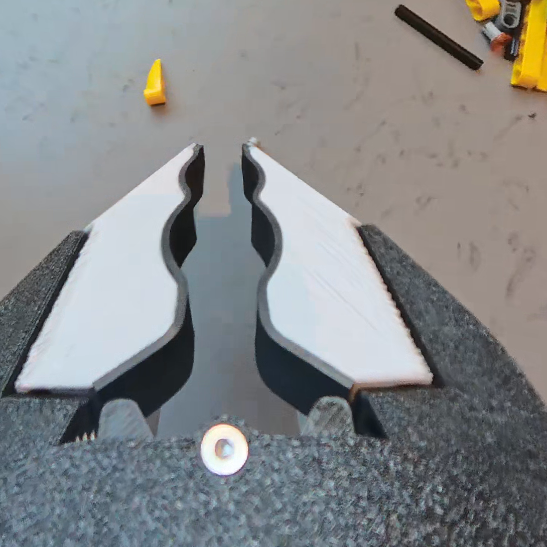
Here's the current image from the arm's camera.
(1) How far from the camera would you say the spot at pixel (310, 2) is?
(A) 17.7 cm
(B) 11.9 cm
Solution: (A) 17.7 cm
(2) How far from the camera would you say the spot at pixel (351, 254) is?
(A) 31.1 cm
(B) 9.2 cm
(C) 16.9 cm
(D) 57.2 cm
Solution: (B) 9.2 cm
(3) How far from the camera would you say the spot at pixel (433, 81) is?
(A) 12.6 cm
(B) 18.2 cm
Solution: (B) 18.2 cm
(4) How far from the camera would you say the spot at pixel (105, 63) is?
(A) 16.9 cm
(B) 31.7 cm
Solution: (A) 16.9 cm
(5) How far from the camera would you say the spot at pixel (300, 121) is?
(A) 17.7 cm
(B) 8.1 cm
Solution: (A) 17.7 cm
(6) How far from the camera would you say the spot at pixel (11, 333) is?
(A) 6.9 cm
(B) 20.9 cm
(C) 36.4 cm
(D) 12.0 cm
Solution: (A) 6.9 cm
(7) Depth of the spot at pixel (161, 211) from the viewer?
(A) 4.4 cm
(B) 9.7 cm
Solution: (B) 9.7 cm
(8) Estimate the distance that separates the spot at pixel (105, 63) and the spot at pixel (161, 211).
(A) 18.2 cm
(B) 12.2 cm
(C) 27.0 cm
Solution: (B) 12.2 cm
